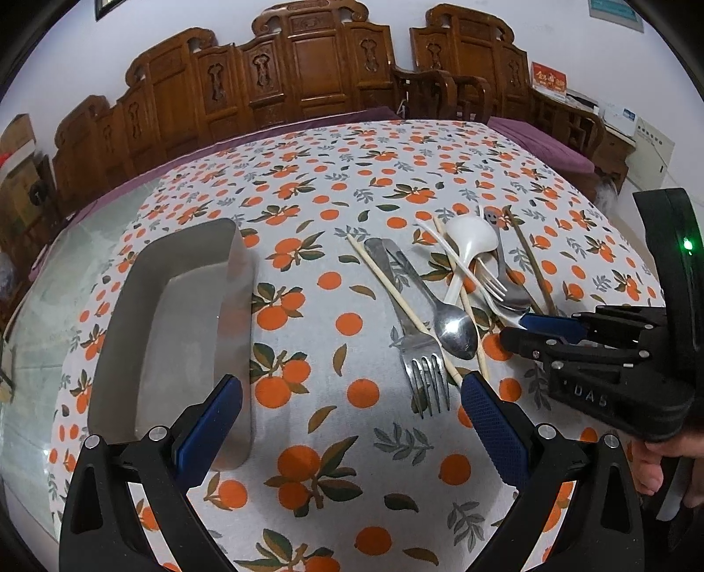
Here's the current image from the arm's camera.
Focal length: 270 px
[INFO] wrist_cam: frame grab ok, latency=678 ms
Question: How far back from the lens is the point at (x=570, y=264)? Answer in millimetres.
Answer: 232 mm

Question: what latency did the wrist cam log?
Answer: 678 ms

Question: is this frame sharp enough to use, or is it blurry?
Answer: mostly sharp, usable

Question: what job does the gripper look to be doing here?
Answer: It looks set up to pick up the utensils, probably to put them in the empty tray.

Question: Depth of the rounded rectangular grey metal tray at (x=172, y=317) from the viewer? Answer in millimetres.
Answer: 224 mm

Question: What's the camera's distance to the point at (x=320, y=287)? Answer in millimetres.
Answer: 235 mm

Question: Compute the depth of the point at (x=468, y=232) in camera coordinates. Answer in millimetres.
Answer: 225 mm

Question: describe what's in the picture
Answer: A table with an orange-fruit-print cloth holds an empty grey tray and a pile of forks, spoons and chopsticks, with black gripper parts in the foreground and carved wooden chairs behind.

